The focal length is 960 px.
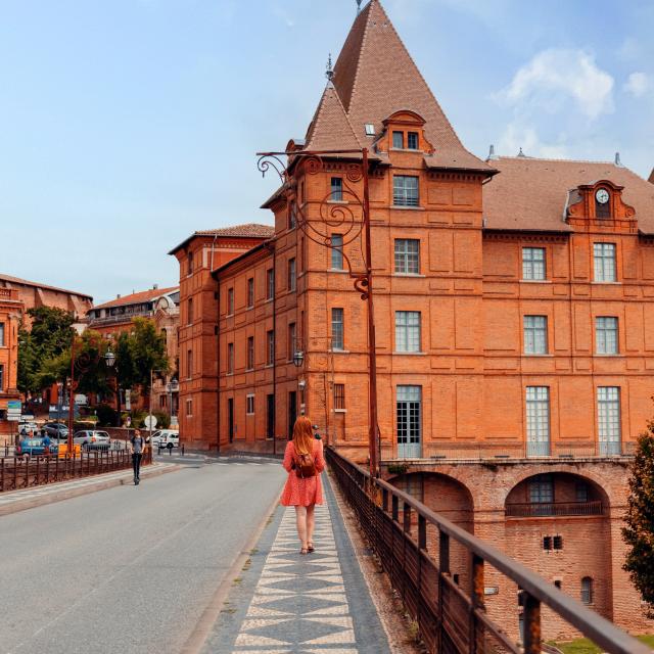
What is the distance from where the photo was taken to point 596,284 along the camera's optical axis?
171 feet

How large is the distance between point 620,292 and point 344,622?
47187 mm

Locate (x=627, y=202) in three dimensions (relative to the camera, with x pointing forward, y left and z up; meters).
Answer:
(55.00, -17.29, 7.14)

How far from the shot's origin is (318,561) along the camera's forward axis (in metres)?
11.8

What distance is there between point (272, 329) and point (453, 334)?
41.4 feet

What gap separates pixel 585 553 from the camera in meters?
43.8

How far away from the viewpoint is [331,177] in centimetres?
4747

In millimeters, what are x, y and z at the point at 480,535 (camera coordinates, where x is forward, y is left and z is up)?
(42594, -6845, -9300)

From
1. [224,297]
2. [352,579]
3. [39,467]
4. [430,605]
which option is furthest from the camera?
[224,297]

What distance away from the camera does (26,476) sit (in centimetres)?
2758

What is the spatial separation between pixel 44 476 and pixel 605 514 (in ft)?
84.8

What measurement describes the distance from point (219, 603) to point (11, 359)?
7409 cm

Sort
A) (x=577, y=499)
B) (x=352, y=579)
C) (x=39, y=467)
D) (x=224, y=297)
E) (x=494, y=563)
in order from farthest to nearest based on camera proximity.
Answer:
(x=224, y=297)
(x=577, y=499)
(x=39, y=467)
(x=352, y=579)
(x=494, y=563)

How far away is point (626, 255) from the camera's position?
52.5 meters

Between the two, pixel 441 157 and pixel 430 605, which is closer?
pixel 430 605

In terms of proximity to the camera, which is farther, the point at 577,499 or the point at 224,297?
the point at 224,297

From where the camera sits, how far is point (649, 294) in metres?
52.5

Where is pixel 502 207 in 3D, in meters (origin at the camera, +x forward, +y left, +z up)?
(53.12, -9.73, 6.61)

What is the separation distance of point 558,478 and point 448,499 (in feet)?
18.3

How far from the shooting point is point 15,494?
24.9 m

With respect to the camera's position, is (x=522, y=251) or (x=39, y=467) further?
(x=522, y=251)

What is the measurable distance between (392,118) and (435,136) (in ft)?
9.82

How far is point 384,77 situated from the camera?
2061 inches
